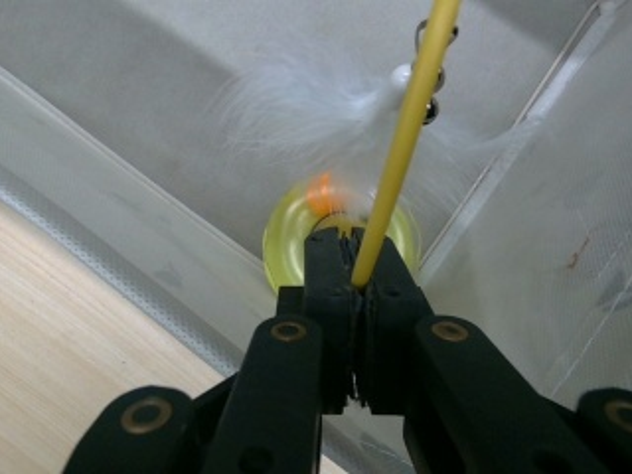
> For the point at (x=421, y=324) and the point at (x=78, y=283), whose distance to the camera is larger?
The point at (x=78, y=283), it's more distant.
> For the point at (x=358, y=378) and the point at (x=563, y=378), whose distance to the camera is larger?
The point at (x=563, y=378), it's more distant.
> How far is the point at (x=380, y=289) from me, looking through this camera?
It's 83 millimeters away.
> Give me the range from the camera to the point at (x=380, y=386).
That's 83 millimeters.
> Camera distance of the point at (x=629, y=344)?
That's 103 millimeters.
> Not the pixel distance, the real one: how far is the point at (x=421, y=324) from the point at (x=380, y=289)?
Around 11 millimeters.
